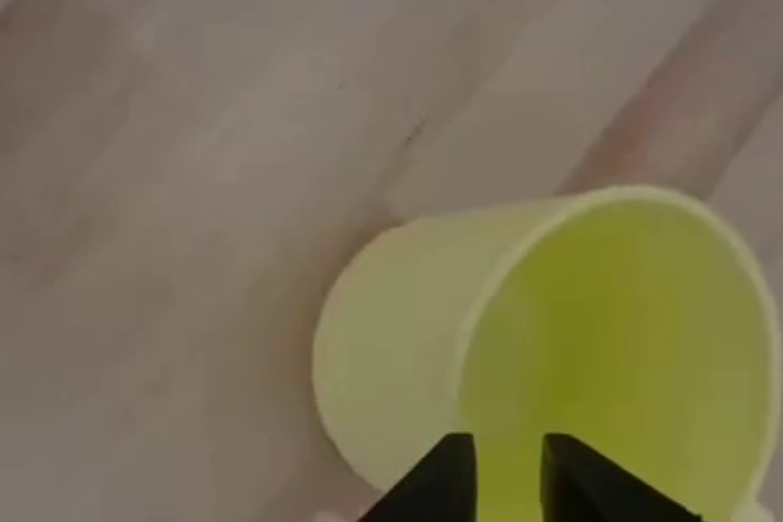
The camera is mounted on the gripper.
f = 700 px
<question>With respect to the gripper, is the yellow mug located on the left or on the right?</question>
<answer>Right.</answer>
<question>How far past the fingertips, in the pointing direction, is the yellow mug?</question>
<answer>Around 9.2 centimeters.</answer>
